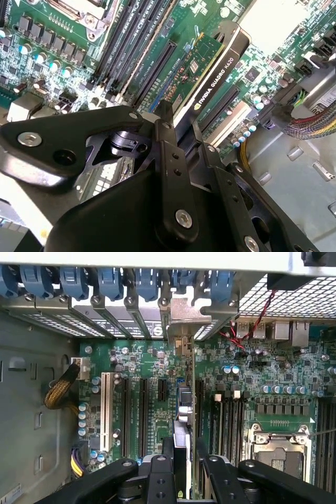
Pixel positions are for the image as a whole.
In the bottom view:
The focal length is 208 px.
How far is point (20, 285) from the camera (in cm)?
12.0
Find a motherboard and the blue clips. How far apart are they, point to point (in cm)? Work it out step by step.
Motherboard: at (147, 357), depth: about 23.2 cm
Blue clips: at (109, 281), depth: about 11.0 cm
Gap across the image: about 2.9 cm
Depth gap = 23.2 - 11.0 = 12.2 cm
Straight-line distance = sqrt(gap across the image^2 + depth gap^2) = sqrt(2.9^2 + 12.2^2) = 12.5 cm
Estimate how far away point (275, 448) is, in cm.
23.2
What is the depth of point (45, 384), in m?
0.184
